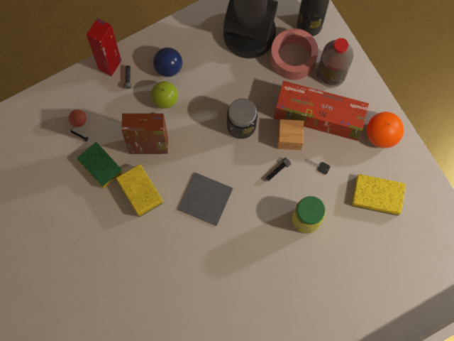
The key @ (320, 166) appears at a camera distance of 1.94 m.
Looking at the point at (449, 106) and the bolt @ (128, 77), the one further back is the point at (449, 106).
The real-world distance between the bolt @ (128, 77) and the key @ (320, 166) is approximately 0.48 m.
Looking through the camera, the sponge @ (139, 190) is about 1.89 m away.
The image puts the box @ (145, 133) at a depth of 1.80 m.
